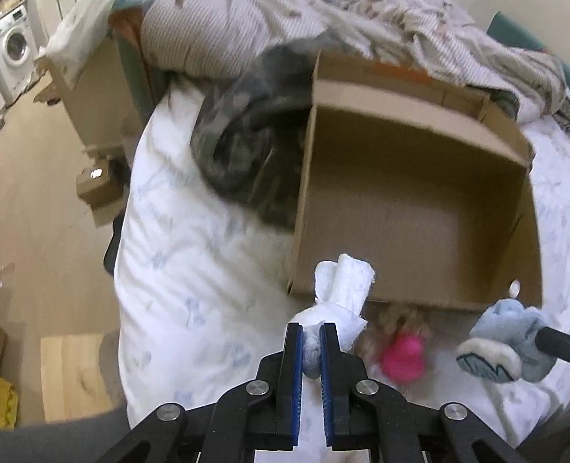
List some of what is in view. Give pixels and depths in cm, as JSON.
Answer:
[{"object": "pink plush duck", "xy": [403, 353], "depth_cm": 24.6}, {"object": "open cardboard box", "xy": [412, 199], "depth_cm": 35.6}, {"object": "dark camouflage garment", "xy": [243, 147], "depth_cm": 34.9}]

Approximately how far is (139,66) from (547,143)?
106.2cm

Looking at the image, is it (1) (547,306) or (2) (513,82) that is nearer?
(1) (547,306)

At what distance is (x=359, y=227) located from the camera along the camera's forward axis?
34.0 cm

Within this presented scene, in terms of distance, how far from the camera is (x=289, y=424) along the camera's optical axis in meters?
0.06

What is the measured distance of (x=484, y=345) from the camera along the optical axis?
0.17m

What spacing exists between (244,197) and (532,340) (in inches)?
13.22

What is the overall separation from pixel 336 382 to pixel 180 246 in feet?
0.93

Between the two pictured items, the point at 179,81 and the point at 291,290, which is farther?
the point at 179,81

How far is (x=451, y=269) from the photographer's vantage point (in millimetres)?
324

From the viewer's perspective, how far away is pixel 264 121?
1.201 ft

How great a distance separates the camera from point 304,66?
0.41m

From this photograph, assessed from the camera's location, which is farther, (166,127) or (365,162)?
(166,127)

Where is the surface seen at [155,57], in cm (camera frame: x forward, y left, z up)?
(41.3, 23.7, 31.5)

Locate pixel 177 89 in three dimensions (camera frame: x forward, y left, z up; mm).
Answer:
(488, 214, 278)

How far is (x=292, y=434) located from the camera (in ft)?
0.20

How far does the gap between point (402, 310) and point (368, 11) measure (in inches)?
33.12

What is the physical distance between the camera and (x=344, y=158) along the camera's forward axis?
1.157 feet
